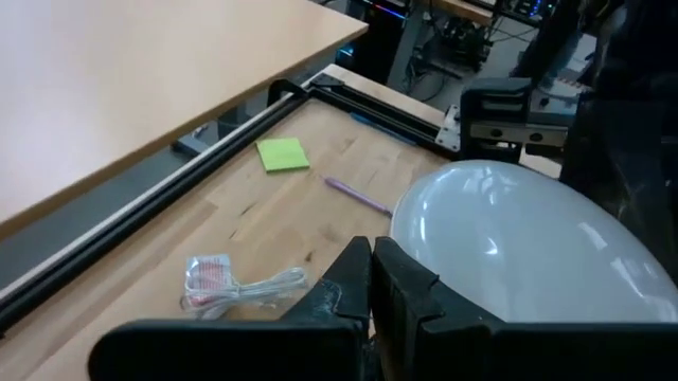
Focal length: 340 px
The green note @ (281, 151) measures 7.5 cm across.
From the viewpoint of this photo, the green note @ (281, 151) is 59.2 cm away.
